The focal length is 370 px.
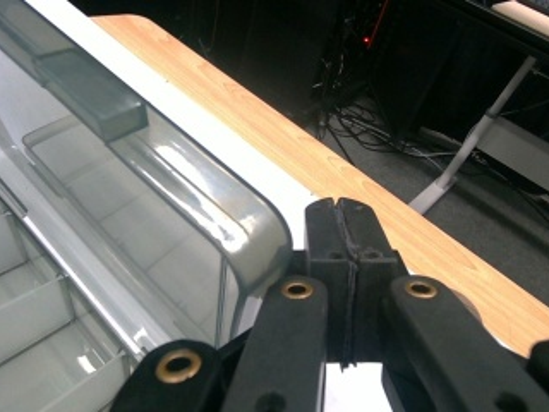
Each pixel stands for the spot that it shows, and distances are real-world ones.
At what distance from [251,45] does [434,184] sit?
0.94 metres

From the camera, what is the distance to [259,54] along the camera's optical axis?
4.704 feet

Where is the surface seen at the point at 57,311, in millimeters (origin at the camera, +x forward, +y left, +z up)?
(190, 106, -52)

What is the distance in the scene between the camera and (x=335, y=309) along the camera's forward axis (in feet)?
0.26

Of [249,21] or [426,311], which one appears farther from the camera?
[249,21]

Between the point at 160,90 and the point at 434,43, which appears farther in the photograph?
the point at 434,43

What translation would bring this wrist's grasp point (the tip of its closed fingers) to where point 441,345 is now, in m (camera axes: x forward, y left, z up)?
(-0.057, -0.008, -0.015)

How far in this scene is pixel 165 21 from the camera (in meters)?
1.37

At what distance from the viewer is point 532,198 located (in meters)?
1.69

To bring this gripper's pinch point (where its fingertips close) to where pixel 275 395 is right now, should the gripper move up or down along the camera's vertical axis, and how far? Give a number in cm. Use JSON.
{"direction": "down", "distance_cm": 1.8}

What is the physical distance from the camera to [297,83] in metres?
1.48

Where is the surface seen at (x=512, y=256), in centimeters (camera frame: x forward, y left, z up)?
(138.2, -92.7, -19.8)

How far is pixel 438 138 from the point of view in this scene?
1.73 meters

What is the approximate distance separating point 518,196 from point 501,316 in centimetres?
171.7

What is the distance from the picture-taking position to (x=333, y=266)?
0.257 feet

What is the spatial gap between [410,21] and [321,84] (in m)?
0.43

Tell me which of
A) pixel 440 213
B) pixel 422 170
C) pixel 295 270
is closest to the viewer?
pixel 295 270

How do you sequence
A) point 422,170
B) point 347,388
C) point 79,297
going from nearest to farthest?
point 79,297 < point 347,388 < point 422,170

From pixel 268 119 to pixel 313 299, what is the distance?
381 mm

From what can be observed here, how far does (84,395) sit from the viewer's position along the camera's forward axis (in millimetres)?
157

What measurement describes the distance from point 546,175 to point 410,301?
5.258 feet

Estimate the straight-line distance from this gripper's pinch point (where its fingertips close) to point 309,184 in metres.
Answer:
0.26

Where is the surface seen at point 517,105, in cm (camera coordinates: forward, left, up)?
(132.7, -91.2, 37.8)

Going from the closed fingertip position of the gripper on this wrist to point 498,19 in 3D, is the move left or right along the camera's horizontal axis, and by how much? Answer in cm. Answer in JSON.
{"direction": "right", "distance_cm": 47.0}

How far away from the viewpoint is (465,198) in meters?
1.58

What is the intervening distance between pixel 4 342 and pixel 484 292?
34.1 cm
